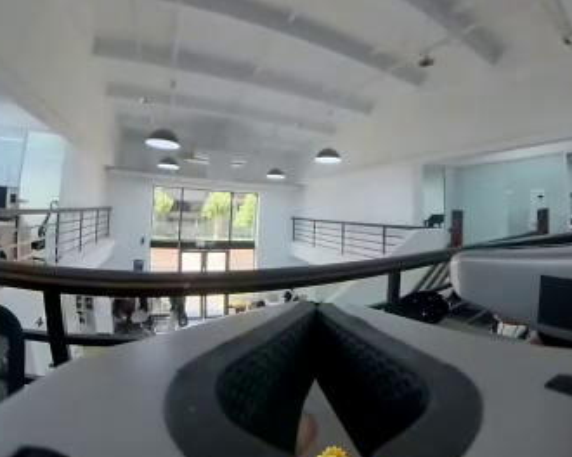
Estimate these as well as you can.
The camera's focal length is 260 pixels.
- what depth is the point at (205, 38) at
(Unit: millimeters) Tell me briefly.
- The point at (205, 38) sits 3313mm from the camera.
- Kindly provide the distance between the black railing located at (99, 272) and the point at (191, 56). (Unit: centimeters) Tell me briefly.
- The distance separating the black railing located at (99, 272) and the point at (191, 56) is roughly 441.2cm.
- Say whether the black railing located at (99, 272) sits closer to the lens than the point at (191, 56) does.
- Yes
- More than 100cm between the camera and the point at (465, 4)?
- Yes
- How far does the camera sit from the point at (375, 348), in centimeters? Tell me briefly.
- From the viewpoint of this photo, the point at (375, 348) is 8.3cm away.
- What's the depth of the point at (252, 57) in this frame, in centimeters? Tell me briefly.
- From where the picture was taken, the point at (252, 57) is about 386.1cm away.
